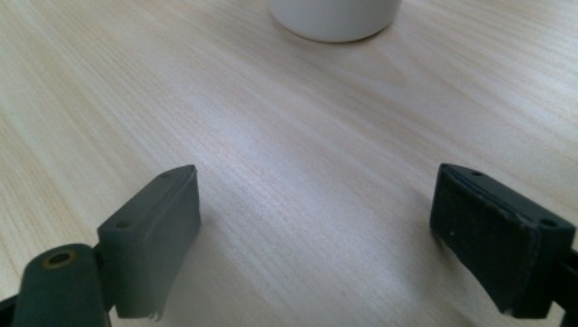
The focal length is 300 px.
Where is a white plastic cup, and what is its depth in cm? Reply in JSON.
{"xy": [327, 21], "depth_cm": 13.2}
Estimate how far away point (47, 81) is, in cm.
13.8
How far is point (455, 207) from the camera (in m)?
0.078
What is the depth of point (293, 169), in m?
0.114
